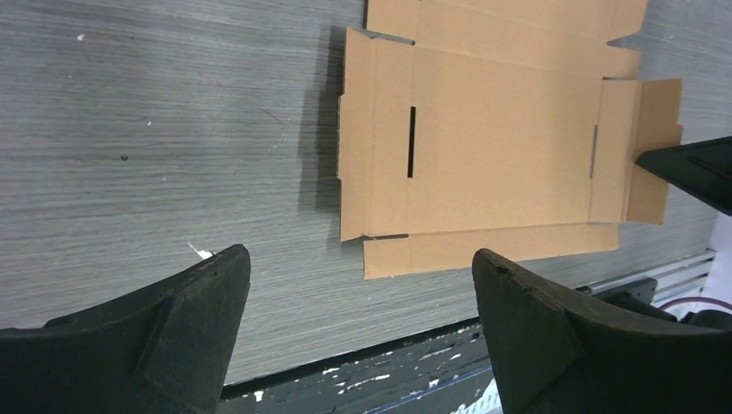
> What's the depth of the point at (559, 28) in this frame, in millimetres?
315 millimetres
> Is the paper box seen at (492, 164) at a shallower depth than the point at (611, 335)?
no
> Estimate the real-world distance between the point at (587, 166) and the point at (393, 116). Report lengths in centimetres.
21.7 centimetres
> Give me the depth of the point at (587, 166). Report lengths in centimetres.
35.3 centimetres
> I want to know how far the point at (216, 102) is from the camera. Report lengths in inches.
8.1 inches
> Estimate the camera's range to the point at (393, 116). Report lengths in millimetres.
255 millimetres
